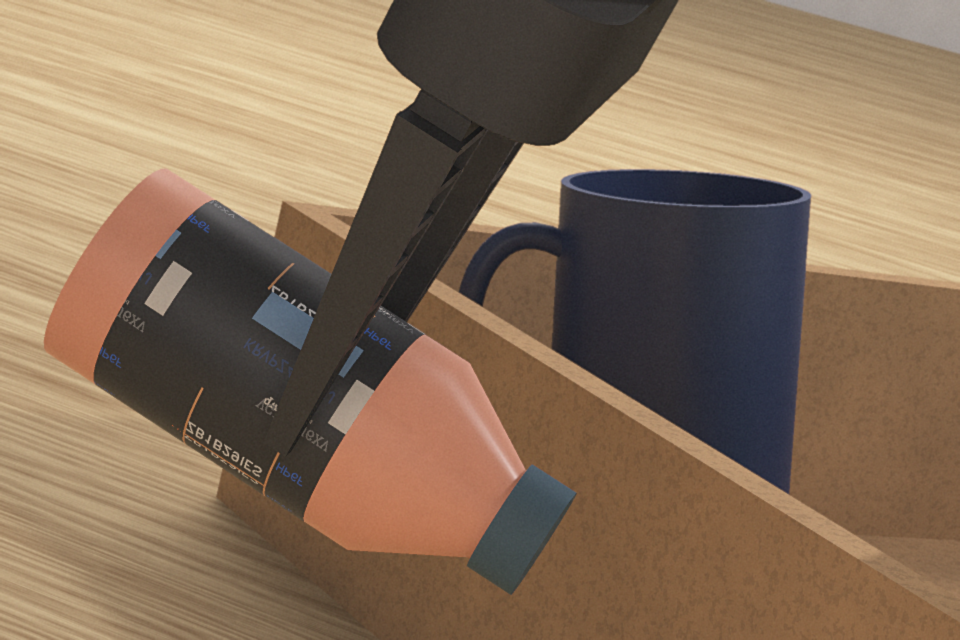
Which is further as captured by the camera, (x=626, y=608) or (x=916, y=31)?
(x=916, y=31)

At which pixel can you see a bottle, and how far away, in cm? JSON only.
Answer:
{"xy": [229, 357], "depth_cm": 64.2}

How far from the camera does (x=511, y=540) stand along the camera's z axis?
2.121ft

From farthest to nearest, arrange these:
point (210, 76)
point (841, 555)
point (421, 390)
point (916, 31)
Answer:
point (916, 31) → point (210, 76) → point (841, 555) → point (421, 390)

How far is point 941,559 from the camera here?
3.898ft

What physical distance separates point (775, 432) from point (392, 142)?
403 mm

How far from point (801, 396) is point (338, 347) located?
56.5cm

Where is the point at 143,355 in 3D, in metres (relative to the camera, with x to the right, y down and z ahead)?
(-0.081, 0.009, 0.647)

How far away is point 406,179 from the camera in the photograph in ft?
1.916

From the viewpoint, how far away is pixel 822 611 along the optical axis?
2.392 feet

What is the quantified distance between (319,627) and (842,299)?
328 mm

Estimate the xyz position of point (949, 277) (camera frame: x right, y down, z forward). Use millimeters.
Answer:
(343, -31, 1958)

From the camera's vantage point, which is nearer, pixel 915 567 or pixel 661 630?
pixel 661 630

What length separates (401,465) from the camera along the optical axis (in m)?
0.638

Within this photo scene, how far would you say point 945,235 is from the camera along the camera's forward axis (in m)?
2.155

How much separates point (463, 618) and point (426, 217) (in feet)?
1.003

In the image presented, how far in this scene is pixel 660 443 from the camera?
798mm

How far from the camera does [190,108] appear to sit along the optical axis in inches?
74.59
